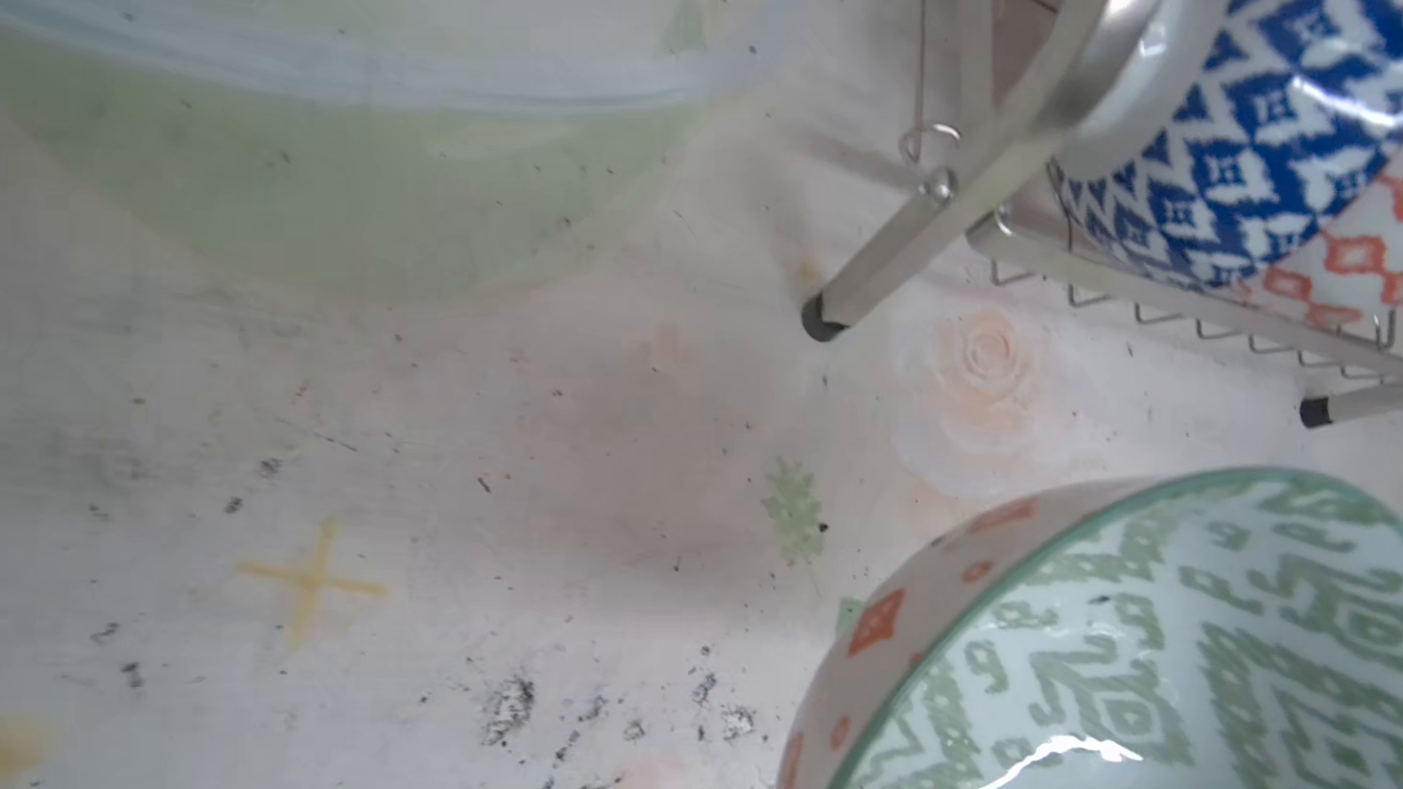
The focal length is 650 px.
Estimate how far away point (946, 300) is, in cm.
26.5
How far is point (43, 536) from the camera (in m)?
0.150
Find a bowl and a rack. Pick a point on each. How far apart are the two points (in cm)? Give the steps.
Bowl: pixel (1340, 35), depth: about 14.6 cm
Rack: pixel (982, 200), depth: about 15.7 cm
Difference in the image plane: about 8.4 cm
Depth difference = 15.7 - 14.6 = 1.1 cm
Distance = sqrt(difference in the image plane^2 + depth difference^2) = sqrt(8.4^2 + 1.1^2) = 8.5 cm
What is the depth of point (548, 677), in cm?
19.0
